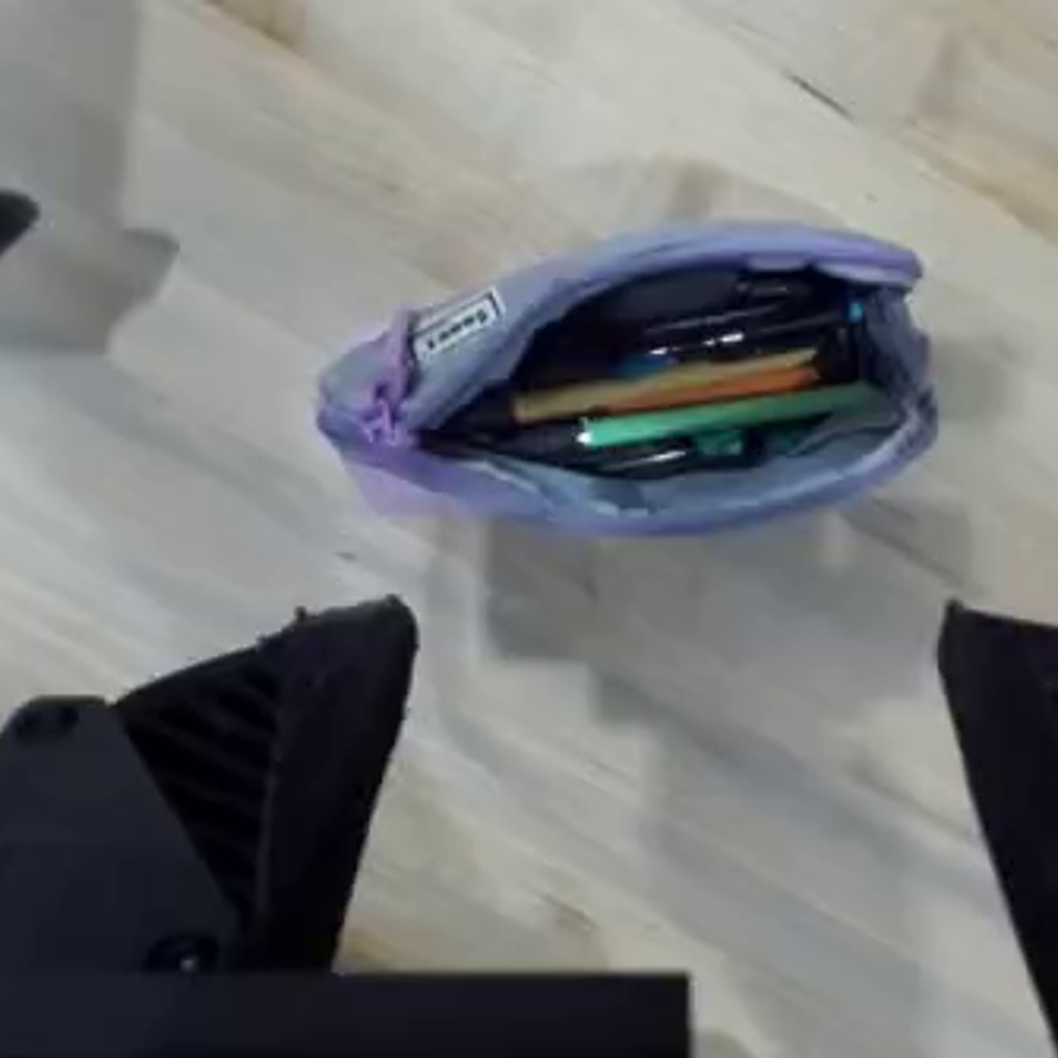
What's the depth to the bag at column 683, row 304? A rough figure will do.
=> 16 in
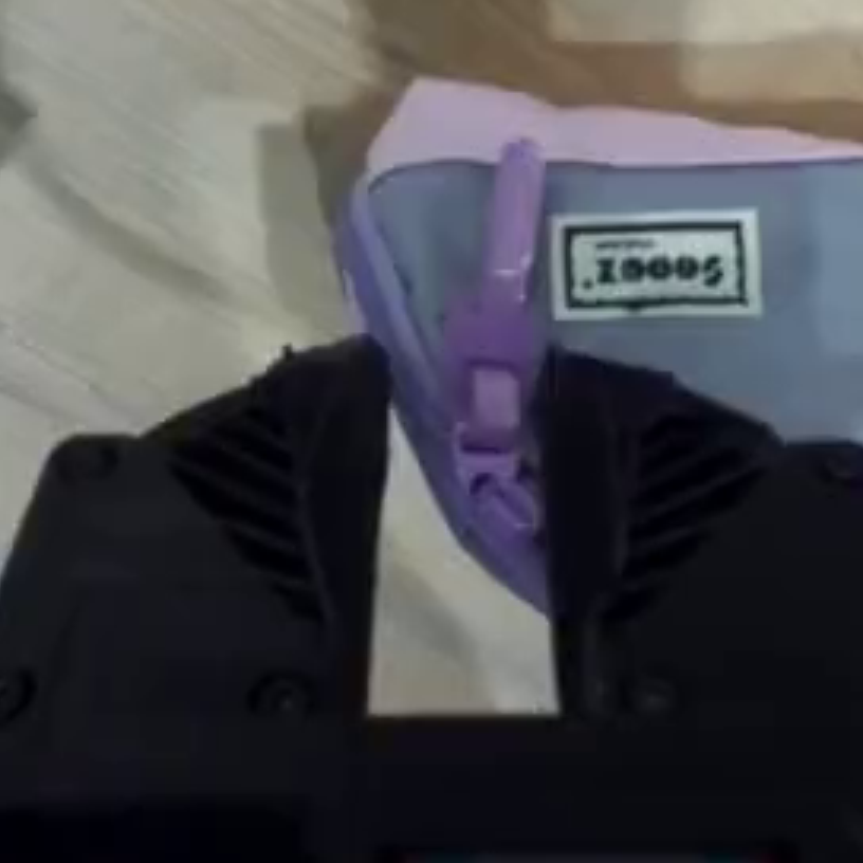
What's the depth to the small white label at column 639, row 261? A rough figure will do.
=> 9 in
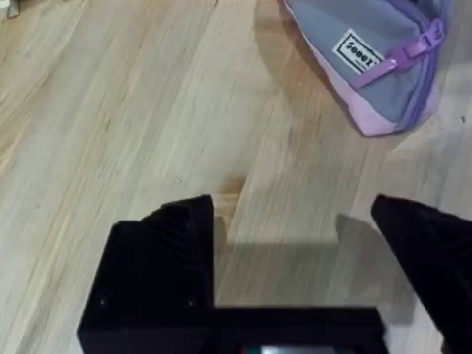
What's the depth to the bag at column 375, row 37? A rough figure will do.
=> 10 in
